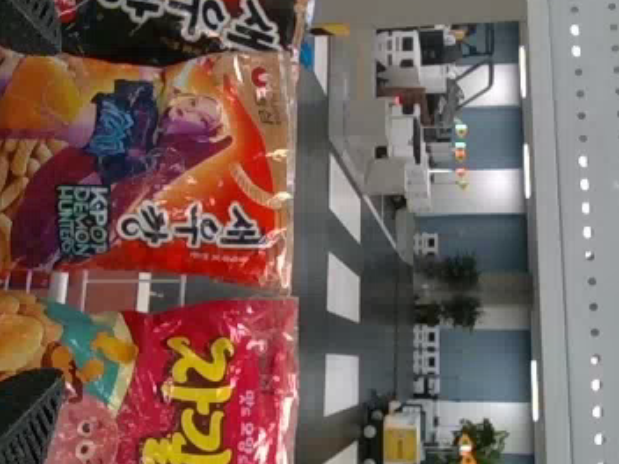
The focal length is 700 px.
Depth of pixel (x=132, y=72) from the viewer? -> approx. 45.3 cm
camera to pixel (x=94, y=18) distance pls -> approx. 46.8 cm
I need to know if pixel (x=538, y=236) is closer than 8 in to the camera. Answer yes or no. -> no
